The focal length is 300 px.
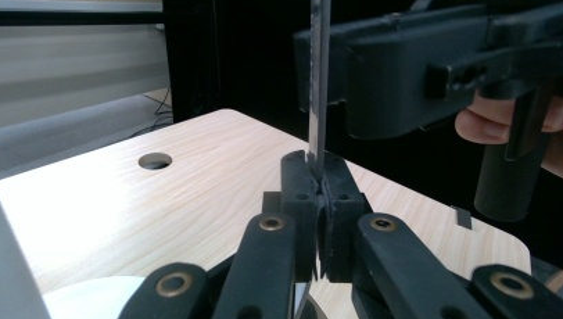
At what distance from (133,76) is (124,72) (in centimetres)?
6.2

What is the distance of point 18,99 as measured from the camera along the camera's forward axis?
3.910 ft

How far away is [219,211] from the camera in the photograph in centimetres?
39.7

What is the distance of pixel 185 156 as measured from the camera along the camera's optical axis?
494mm

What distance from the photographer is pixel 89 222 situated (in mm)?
349

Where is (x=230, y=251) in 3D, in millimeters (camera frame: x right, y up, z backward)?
(-58, -105, -344)

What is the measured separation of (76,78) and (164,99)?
0.701 m

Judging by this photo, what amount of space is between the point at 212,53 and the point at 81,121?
2.932 feet

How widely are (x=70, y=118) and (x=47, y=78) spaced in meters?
0.467

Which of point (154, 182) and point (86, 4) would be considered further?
point (86, 4)

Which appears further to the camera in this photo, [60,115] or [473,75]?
[60,115]

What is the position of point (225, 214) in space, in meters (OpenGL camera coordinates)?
(-0.073, -0.071, -0.394)

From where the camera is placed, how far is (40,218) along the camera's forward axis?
0.343m

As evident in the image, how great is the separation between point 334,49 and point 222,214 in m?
0.316

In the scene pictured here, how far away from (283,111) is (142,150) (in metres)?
0.864

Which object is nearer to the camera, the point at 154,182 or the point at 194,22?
the point at 154,182

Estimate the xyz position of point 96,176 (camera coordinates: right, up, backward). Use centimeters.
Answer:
(-25.9, -2.4, -41.9)

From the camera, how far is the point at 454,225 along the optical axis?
1.460 ft

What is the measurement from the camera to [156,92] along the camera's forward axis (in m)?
2.045

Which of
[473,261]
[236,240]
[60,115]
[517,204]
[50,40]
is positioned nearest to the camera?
[517,204]

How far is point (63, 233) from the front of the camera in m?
0.330

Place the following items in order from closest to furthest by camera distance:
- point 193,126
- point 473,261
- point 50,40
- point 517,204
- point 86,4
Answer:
point 517,204
point 473,261
point 193,126
point 86,4
point 50,40

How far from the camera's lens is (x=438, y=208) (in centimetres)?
47.5
